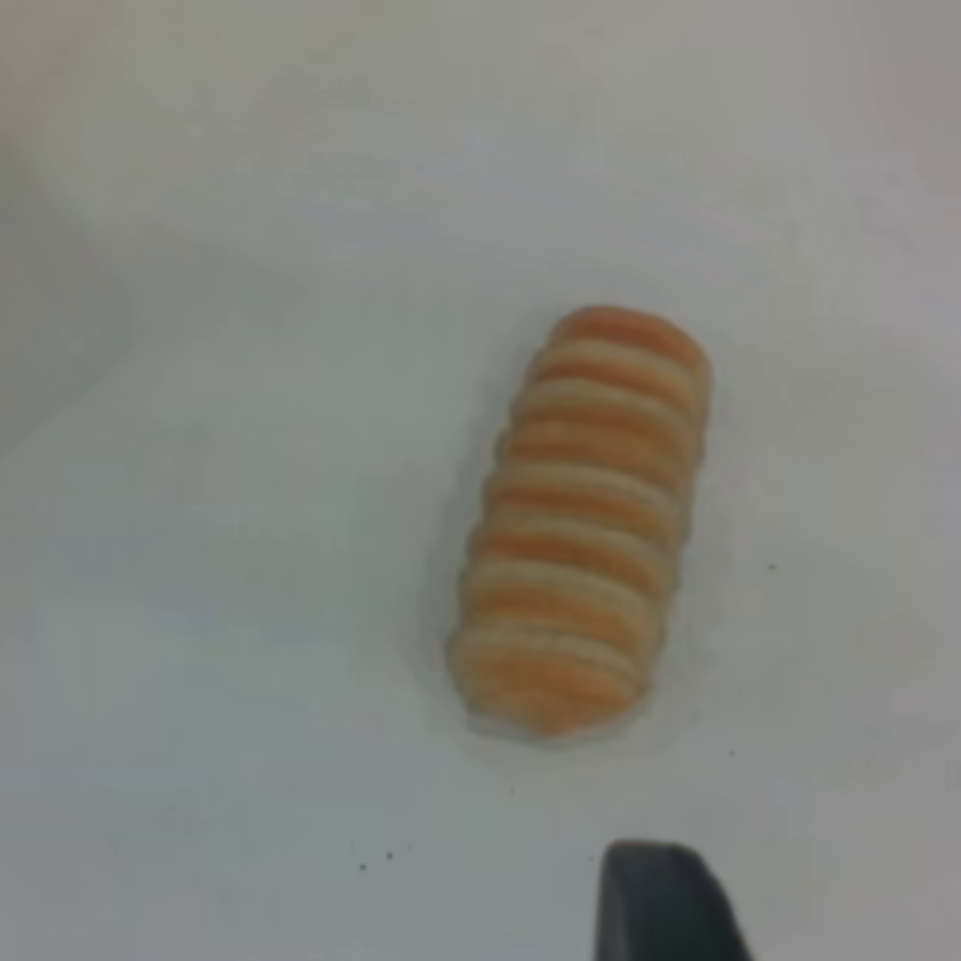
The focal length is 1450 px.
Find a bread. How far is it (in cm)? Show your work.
Location: (598, 455)
Edges: (534, 730), (629, 312)
Span in the image = √((629 − 534)² + (730 − 312)²) = 429 px
Real span ≈ 14.0 cm
Distance from the camera = focal length × real span ÷ span in the image = 1450 × 14.0 ÷ 429 = 47.3 cm
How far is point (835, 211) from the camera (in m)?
0.54
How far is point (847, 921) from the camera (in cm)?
42.7
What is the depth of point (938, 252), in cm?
52.6
